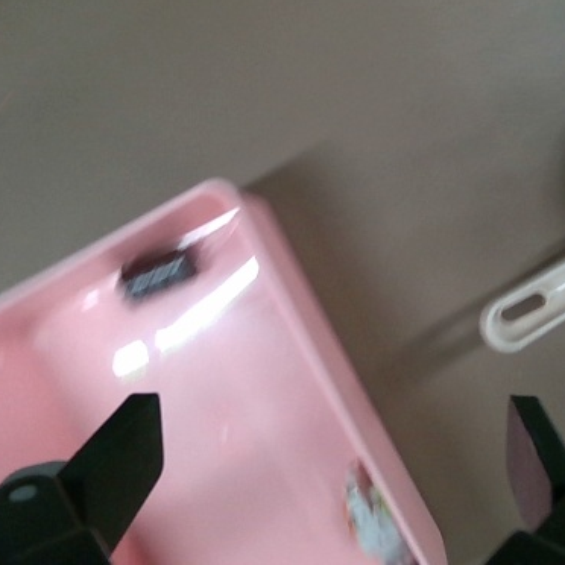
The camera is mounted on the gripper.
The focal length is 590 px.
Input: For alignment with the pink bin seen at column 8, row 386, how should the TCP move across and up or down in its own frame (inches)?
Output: left 10.1in, then down 3.6in
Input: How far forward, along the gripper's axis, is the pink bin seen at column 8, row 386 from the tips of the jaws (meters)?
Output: ~0.256m
